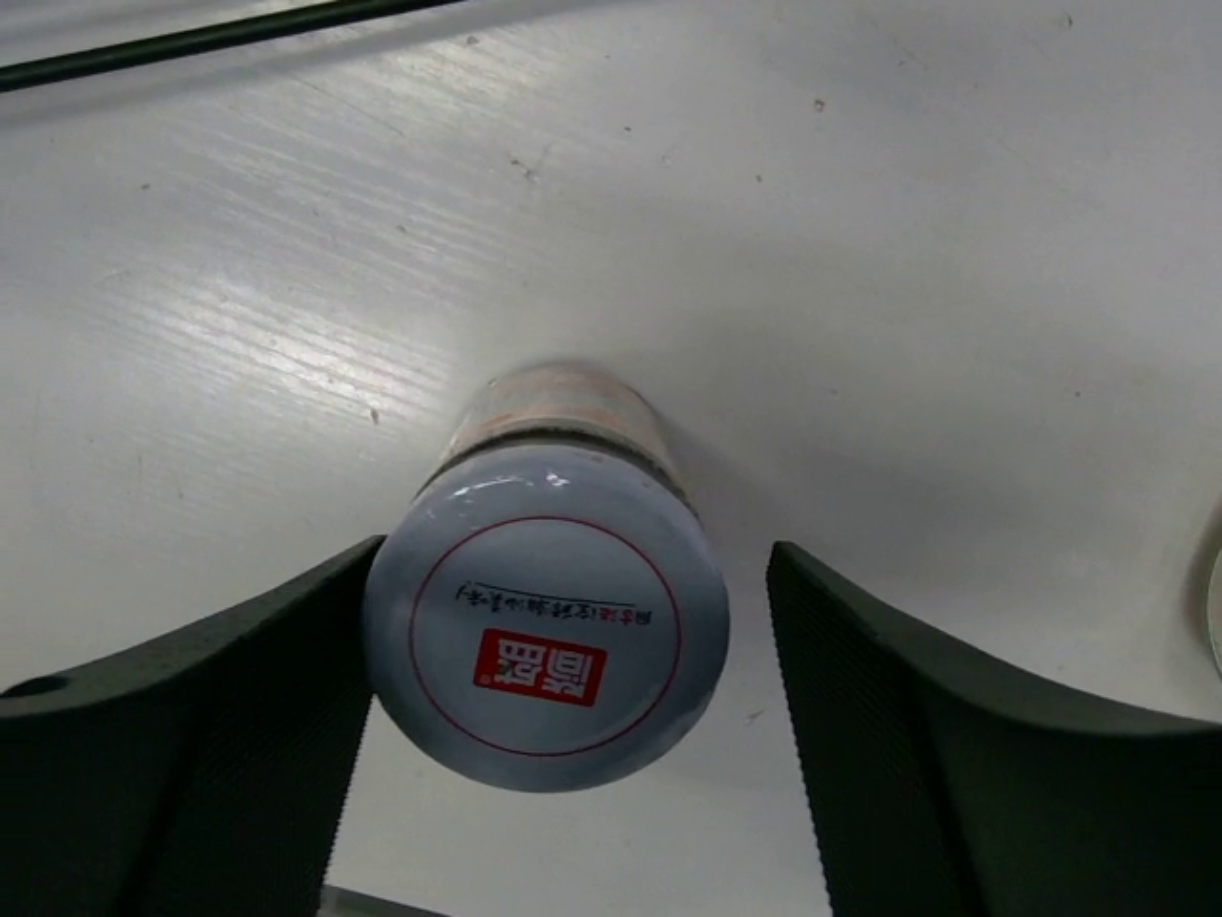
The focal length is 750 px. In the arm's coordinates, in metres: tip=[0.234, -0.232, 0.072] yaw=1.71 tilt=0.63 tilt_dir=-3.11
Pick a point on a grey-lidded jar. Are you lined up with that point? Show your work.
Grey-lidded jar: at (547, 629)
Spot straight below the gripper: (578, 552)
Gap right in the picture ≈ -0.006 m
Gap up in the picture ≈ -0.001 m
Picture right, in the arm's axes = (cos(yaw), sin(yaw)) = (cos(1.71), sin(1.71)) = (-0.139, 0.990)
Picture up, in the arm's axes = (-sin(yaw), cos(yaw)) = (-0.990, -0.139)
Move = gap right × picture right + gap up × picture up = -0.006 × (-0.139, 0.990) + (-0.001) × (-0.990, -0.139) = (0.002, -0.006) m
Goal = tip + move = (0.234, -0.232) + (0.002, -0.006) = (0.236, -0.238) m
Distance to move = √(0.002² + (-0.006)²) = 0.006 m
Lined up (within 0.02 m)? 0.006 < 0.02, so yes
